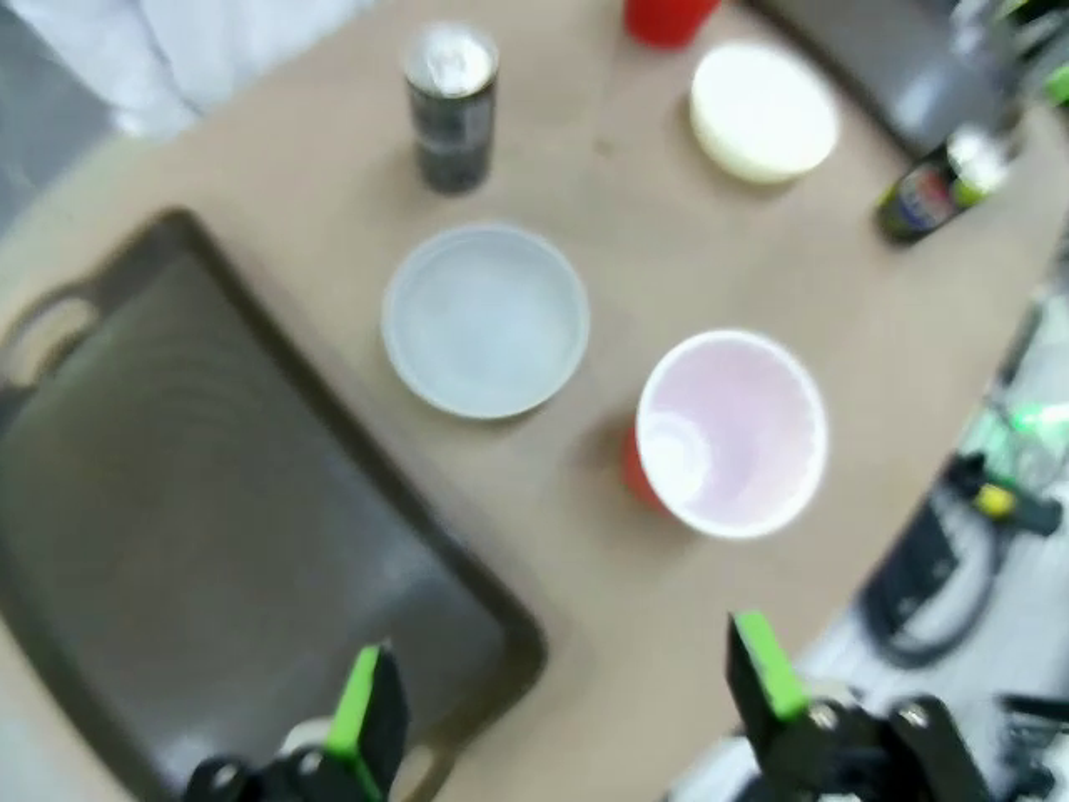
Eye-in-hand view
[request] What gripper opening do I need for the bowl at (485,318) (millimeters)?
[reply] about 116 mm
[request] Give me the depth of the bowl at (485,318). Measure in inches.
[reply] about 13.8 in
